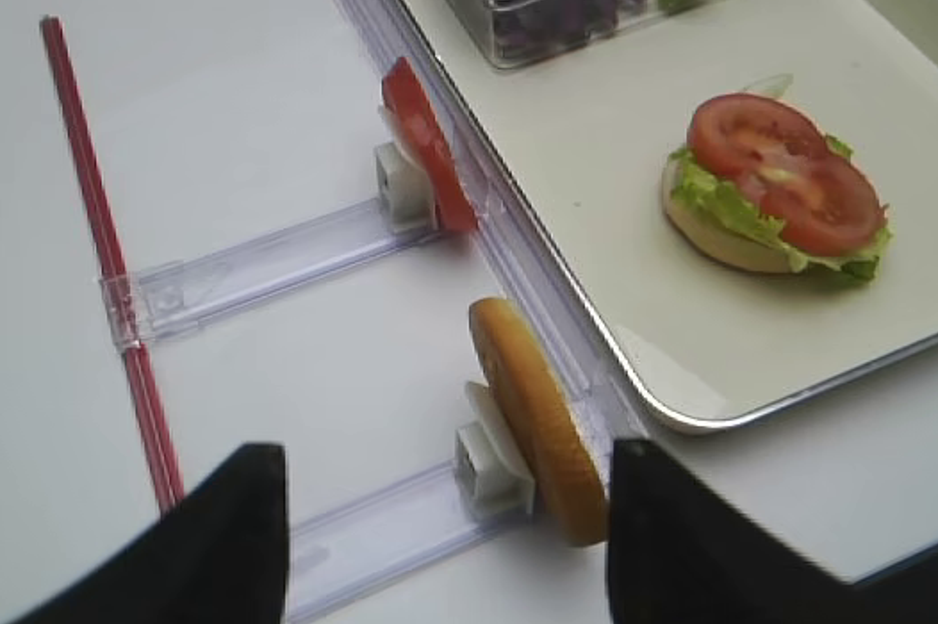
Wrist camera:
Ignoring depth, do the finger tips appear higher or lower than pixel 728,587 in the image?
higher
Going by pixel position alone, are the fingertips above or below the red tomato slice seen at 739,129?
below
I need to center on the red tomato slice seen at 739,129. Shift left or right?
right
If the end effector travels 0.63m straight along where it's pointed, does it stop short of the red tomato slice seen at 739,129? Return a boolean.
false
